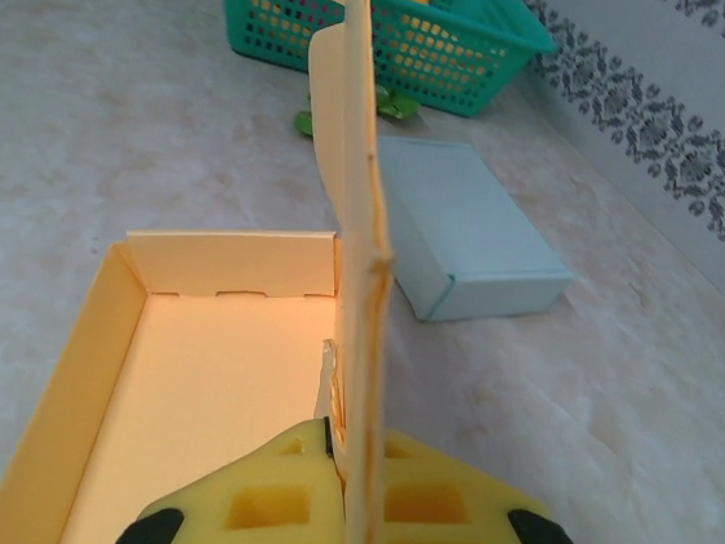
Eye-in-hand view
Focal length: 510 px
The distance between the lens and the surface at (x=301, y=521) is 2.8in.
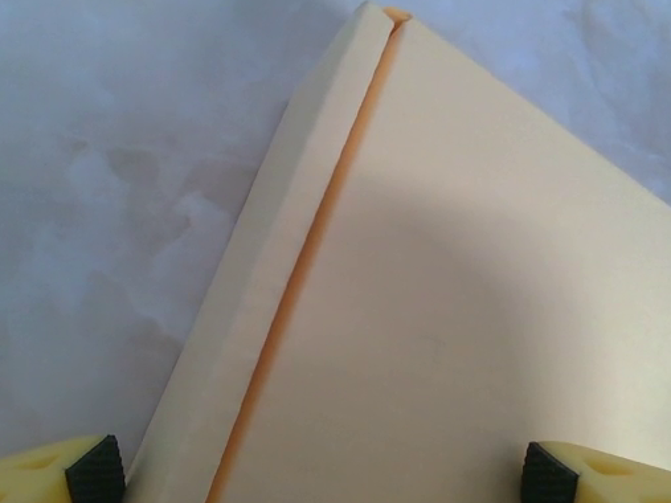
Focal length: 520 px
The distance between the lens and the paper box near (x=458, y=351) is 3.6in.
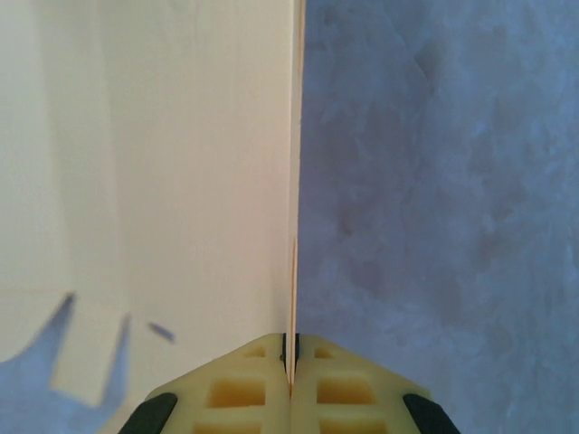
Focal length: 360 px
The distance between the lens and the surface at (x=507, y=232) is 12.0in.
